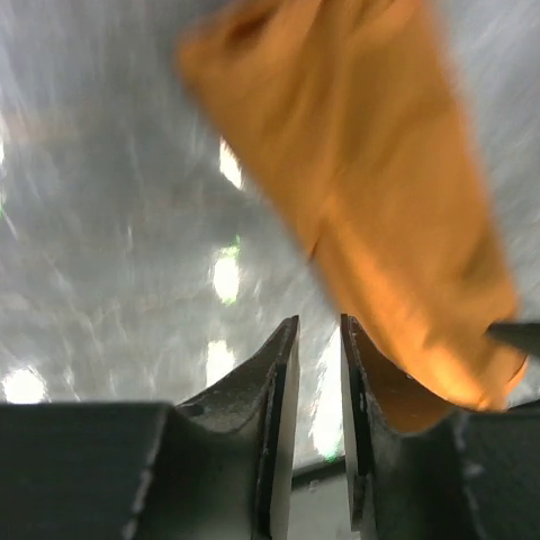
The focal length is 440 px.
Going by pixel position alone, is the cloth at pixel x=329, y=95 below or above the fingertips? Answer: above
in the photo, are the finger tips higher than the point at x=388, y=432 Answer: yes
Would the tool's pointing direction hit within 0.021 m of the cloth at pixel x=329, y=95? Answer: no
